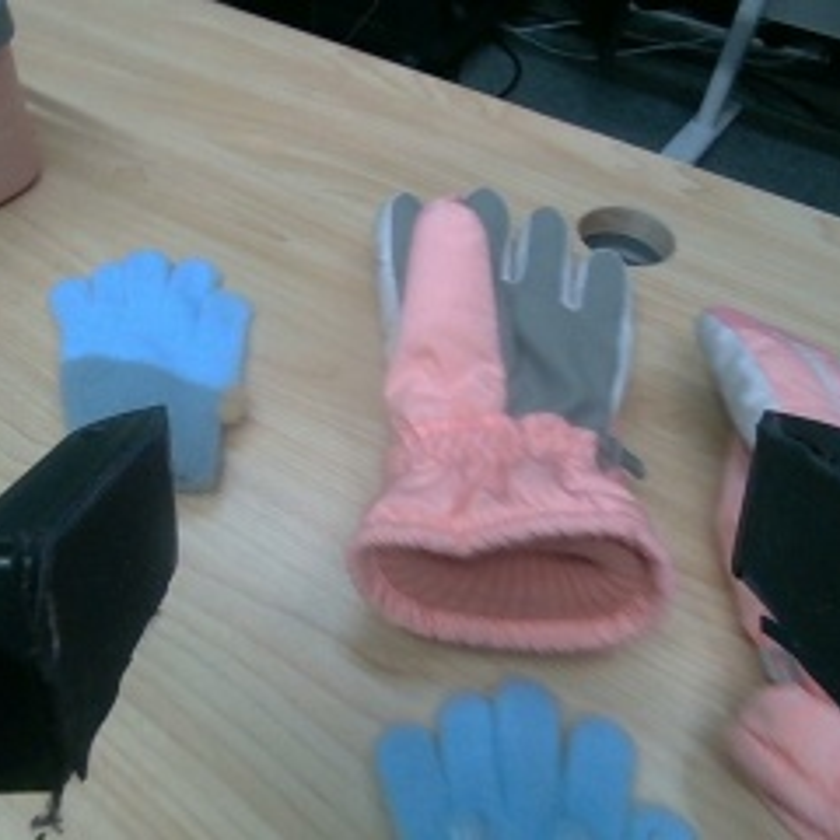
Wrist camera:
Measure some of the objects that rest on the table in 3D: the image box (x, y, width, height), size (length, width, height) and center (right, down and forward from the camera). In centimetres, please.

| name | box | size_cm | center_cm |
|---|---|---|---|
| pink gray glove | [350, 192, 322, 459] | [19.6, 10.5, 5.9] | [3.4, -1.7, 28.7] |

